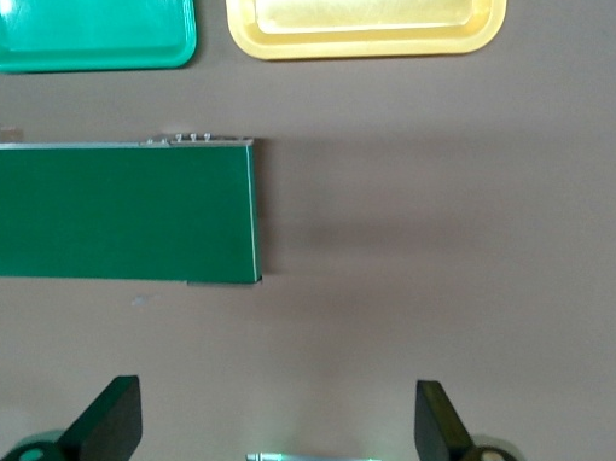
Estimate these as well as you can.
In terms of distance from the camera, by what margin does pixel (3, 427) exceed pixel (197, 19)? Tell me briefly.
About 9.8 inches further away.

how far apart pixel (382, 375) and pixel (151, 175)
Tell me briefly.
15.1 inches

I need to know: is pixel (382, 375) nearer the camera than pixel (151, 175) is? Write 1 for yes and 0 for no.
0

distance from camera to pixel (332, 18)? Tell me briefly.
Around 18.4 inches.

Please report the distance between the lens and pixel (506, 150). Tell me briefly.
About 19.5 inches.

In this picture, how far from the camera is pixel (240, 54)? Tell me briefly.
Approximately 19.3 inches.

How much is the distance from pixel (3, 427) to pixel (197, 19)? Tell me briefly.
About 27.0 inches apart.

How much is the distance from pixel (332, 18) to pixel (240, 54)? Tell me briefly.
It's about 4.1 inches.

